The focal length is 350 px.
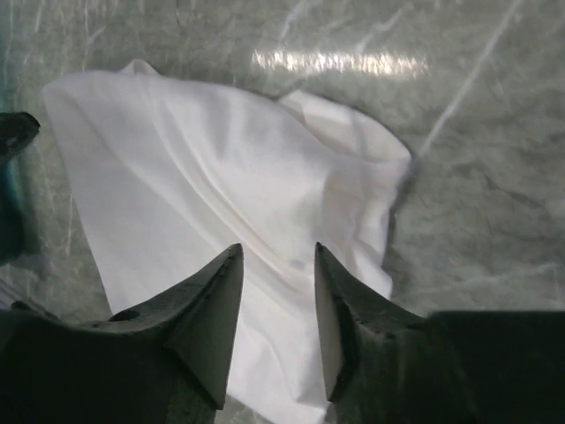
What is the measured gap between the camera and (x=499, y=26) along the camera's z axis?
0.510 feet

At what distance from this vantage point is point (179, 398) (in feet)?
0.23

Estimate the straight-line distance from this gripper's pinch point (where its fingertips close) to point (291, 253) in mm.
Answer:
42

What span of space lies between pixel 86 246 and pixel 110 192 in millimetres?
165

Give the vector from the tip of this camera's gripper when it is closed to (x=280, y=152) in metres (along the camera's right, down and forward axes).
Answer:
(0.000, -0.049, 0.032)

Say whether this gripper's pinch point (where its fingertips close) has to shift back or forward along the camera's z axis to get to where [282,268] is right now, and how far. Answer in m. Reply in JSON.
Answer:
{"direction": "forward", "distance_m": 0.051}

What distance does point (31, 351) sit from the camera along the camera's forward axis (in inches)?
1.34

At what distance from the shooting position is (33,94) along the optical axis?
14.41 inches

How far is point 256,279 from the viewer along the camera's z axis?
0.21 metres

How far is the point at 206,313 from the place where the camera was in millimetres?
87

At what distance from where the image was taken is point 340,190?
0.19 m

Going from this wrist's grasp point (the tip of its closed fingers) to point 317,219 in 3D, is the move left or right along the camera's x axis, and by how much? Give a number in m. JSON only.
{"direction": "right", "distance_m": 0.019}

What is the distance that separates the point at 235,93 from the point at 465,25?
5.02 inches

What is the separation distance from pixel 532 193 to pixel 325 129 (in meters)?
0.11

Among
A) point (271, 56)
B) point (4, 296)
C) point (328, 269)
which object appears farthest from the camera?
point (4, 296)

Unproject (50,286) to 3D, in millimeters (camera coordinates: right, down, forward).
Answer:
(-324, 104, 466)

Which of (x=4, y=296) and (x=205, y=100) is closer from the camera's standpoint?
(x=205, y=100)

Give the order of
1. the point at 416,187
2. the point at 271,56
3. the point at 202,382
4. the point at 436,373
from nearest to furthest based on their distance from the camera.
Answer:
the point at 436,373, the point at 202,382, the point at 416,187, the point at 271,56

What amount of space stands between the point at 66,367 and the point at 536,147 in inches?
7.52

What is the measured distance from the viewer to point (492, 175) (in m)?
0.17

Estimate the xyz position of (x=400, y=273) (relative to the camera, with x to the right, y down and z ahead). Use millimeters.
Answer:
(67, 38, 209)

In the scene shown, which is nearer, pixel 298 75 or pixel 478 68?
pixel 478 68

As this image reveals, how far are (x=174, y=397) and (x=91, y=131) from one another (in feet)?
0.77

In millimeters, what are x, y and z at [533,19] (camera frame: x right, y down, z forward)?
(106, -83, 149)

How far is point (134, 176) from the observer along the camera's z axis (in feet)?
0.82

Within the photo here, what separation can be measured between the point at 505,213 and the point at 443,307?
0.07 m

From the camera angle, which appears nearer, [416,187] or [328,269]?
[328,269]
